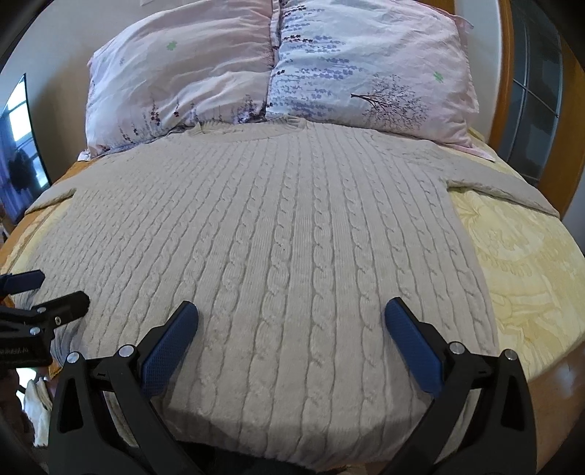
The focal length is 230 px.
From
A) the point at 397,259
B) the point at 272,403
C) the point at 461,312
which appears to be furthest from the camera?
the point at 397,259

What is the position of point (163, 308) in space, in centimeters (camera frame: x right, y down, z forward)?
(-7.4, 4.1, 11.0)

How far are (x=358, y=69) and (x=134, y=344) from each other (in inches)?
17.23

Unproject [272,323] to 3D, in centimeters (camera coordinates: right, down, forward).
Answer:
(-1.0, 4.3, 10.7)

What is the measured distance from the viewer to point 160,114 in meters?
0.351

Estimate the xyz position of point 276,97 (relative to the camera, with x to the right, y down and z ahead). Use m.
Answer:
(-0.026, -0.248, 0.341)

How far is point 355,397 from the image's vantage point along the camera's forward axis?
7.8 centimetres

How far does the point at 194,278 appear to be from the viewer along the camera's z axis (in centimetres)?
12.7

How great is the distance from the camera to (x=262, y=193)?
0.638ft

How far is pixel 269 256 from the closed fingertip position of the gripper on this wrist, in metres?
0.031

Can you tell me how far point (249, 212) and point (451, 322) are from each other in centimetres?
16.3

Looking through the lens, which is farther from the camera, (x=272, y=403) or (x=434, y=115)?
(x=434, y=115)

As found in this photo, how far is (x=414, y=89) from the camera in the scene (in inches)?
11.00

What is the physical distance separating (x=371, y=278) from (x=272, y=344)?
0.068 meters

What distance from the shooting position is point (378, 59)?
0.884 feet

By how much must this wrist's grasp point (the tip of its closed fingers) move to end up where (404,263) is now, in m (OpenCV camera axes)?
(0.072, -0.020, 0.003)

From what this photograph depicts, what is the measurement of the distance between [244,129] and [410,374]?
0.399 meters

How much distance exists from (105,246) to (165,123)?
0.338 meters

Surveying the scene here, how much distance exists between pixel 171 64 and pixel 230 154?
0.278 m

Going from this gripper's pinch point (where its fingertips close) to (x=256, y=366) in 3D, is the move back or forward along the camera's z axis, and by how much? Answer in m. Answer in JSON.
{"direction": "back", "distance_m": 0.038}

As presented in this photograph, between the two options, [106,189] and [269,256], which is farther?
[106,189]

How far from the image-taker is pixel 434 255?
0.134 meters

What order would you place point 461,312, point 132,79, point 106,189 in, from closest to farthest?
point 461,312 < point 106,189 < point 132,79

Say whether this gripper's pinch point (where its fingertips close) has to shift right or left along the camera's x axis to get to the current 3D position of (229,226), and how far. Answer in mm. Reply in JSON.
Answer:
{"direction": "left", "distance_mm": 47}

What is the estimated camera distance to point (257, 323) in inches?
4.24

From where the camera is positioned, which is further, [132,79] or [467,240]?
[132,79]

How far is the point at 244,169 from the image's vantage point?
0.236 metres
